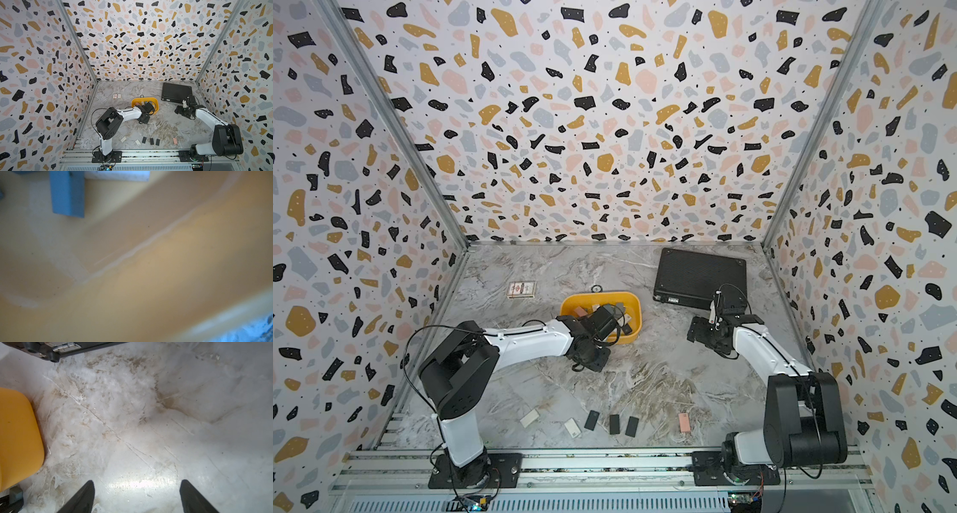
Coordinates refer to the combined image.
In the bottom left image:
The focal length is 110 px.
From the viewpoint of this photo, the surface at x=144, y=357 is 133 mm away.
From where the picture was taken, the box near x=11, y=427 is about 163 mm away.
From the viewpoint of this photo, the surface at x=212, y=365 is 114 mm away.
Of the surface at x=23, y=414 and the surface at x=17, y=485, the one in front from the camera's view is the surface at x=23, y=414.
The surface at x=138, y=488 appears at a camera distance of 160 mm.
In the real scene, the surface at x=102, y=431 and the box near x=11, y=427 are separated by 129 mm, point to point.
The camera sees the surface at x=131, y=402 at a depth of 146 mm.
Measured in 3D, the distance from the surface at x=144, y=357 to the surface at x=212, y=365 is 74 mm.
